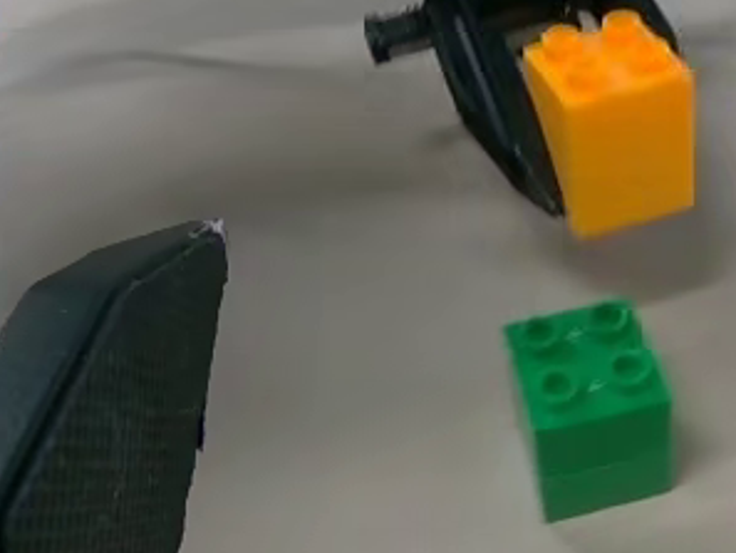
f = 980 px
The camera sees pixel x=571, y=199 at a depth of two hundred forty-eight millimetres.
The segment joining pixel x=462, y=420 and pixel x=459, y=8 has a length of one hundred seventeen millimetres.
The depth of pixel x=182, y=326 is eighty-nine millimetres.
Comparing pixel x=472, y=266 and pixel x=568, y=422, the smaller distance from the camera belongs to pixel x=568, y=422.
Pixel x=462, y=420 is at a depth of two hundred fifty-two millimetres.
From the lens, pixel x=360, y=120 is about three hundred forty-four millimetres away.
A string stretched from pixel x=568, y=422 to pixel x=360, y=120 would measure one hundred sixty-eight millimetres.
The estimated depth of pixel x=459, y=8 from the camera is two hundred eighty millimetres.
